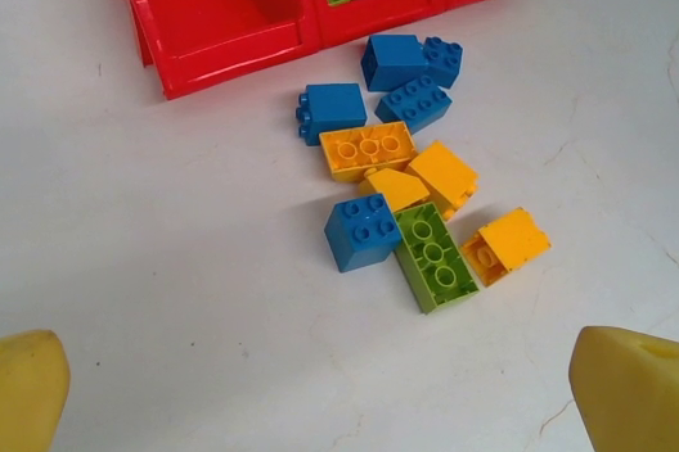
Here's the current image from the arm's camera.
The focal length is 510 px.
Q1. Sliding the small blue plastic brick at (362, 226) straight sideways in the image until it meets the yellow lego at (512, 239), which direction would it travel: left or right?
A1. right

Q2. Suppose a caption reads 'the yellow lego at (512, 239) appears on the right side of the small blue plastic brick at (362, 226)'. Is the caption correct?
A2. yes

